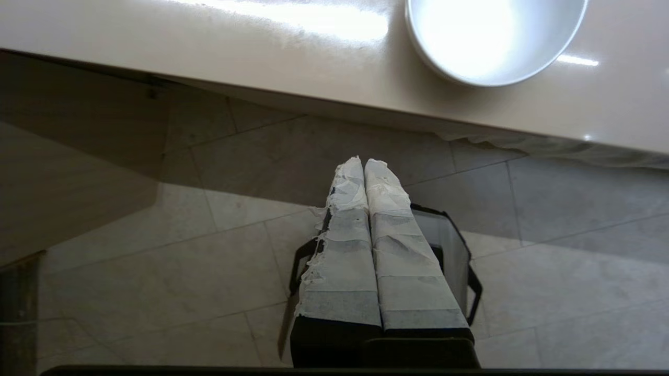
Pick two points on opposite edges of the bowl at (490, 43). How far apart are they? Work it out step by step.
Physical size ~ 9.9 cm
Edges: (413, 43), (569, 43)
Apparent size = 569 - 413 = 156 px
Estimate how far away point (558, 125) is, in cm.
30.1
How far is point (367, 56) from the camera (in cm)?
29.2
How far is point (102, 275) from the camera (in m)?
1.32
